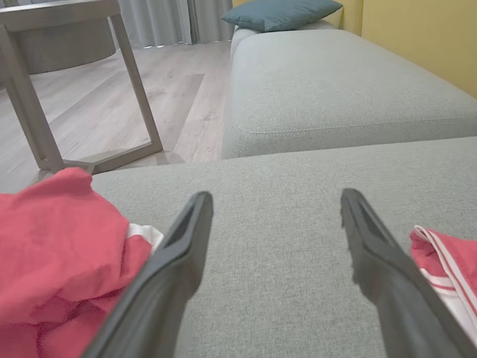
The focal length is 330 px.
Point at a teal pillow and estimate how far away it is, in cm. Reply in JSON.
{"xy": [282, 12], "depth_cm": 158.2}
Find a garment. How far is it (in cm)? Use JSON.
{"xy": [6, 313], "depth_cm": 17.2}
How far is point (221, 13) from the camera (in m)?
3.43
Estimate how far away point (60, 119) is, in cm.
170.7
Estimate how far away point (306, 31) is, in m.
1.44
